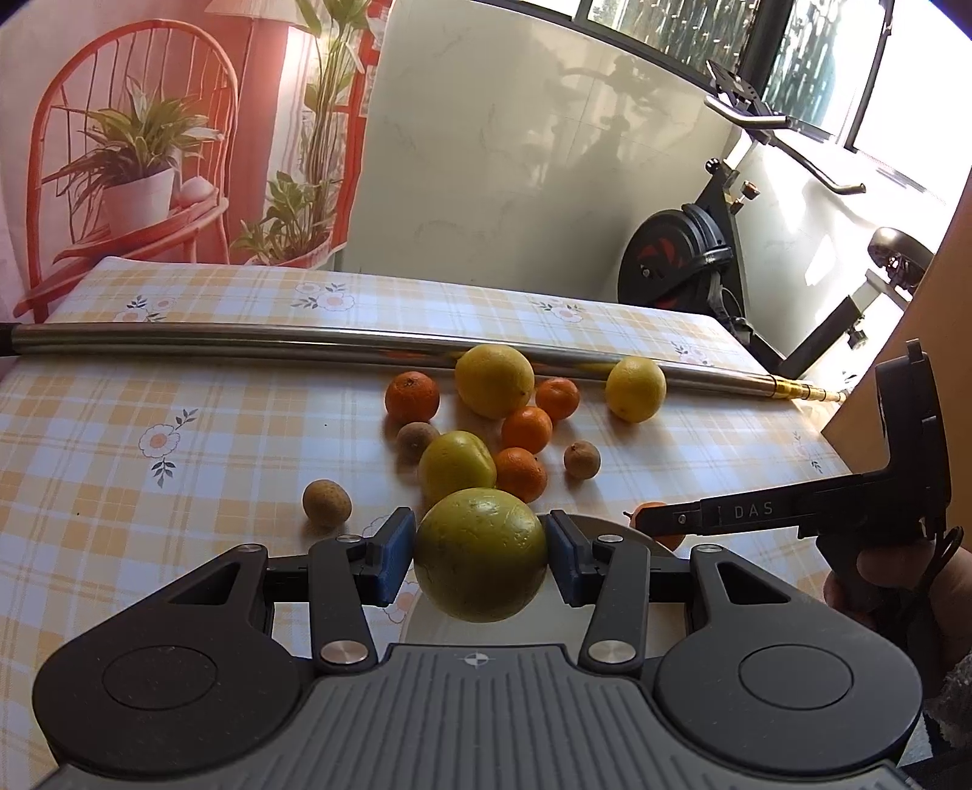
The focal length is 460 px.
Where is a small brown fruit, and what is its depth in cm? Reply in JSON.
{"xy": [325, 500], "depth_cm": 23.8}
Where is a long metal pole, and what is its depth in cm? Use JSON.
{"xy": [224, 341], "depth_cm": 31.6}
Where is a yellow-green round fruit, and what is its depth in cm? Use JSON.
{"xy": [480, 544], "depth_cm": 12.7}
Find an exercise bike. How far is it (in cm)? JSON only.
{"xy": [683, 259], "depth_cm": 120.5}
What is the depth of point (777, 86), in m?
1.13
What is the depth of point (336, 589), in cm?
7.9
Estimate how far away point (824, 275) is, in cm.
99.1
